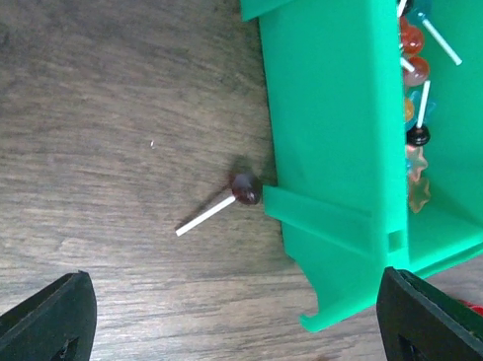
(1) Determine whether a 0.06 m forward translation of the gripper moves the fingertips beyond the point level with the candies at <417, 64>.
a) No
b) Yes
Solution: a)
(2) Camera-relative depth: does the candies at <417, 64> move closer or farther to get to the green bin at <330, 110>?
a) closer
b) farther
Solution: a)
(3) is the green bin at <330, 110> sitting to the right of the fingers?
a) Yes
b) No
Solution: a)
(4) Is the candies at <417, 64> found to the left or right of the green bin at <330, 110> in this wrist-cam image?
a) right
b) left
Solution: a)
